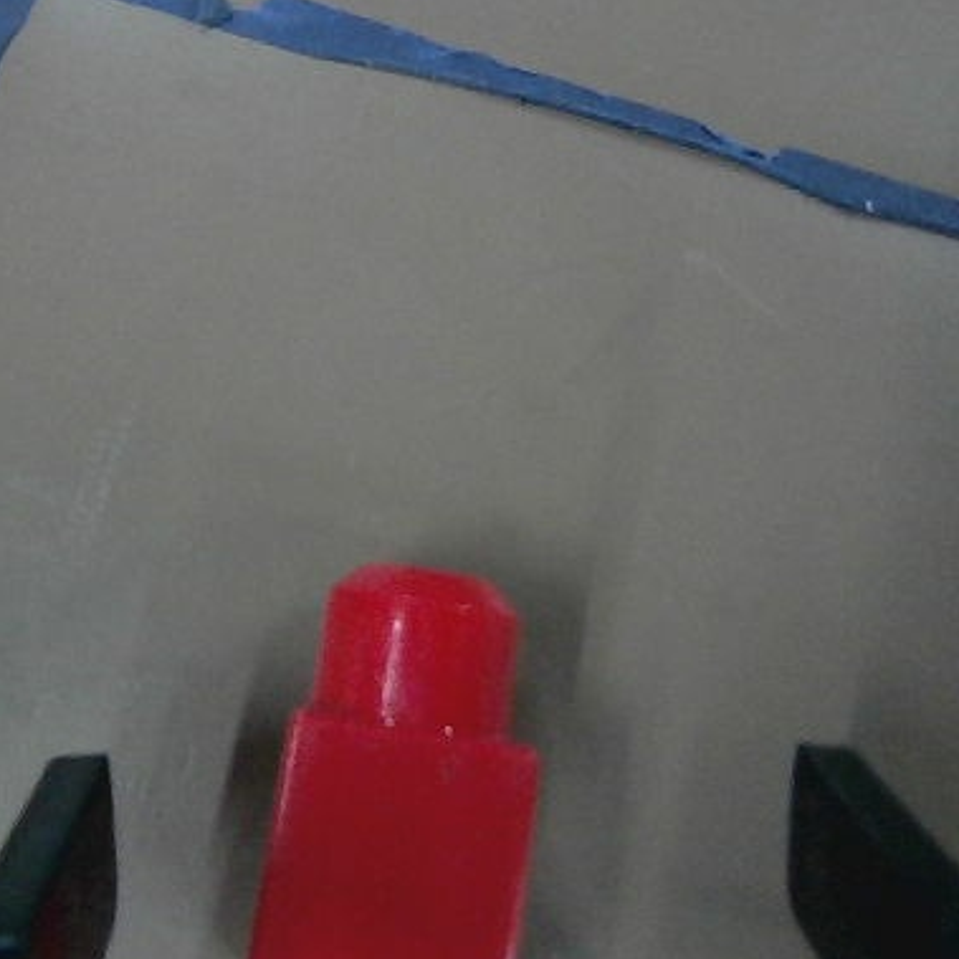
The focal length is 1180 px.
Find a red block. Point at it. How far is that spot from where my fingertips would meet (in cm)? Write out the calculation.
Where the fingertips would meet: pixel (446, 782), depth: about 16.0 cm
Red block: pixel (395, 866), depth: about 13.8 cm
Ahead = object depth - fingertip depth = 13.8 - 16.0 = -2.2 cm
Right of the fingertips: about -0.8 cm
Down from the fingertips: about 0.2 cm
Distance = sqrt(ahead^2 + right^2 + down^2) = sqrt((-2.2)^2 + (-0.8)^2 + 0.2^2) = 2.3 cm
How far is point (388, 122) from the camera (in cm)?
19.5
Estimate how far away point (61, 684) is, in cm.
17.3
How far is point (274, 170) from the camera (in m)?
0.192
